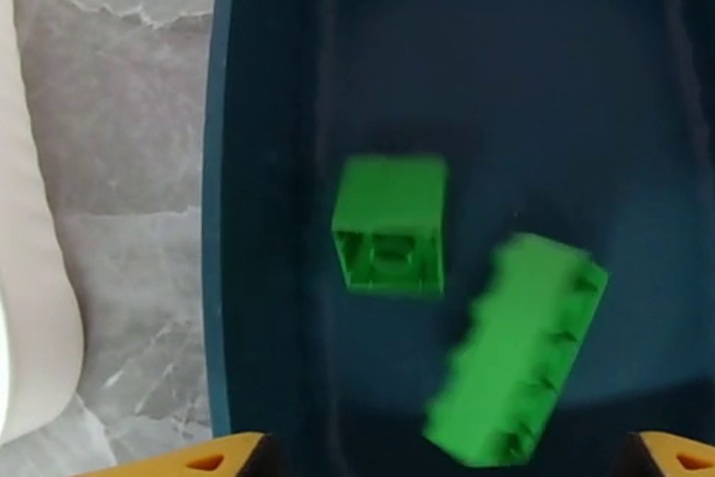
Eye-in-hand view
1. If you cut the photo vertically between the long green lego at (516, 350) and the square green lego at (392, 226), would the square green lego at (392, 226) be on the right-hand piece?
no
2. If I poke the right side of the square green lego at (392, 226), as seen in the image, does it move closer to the long green lego at (516, 350)?
no
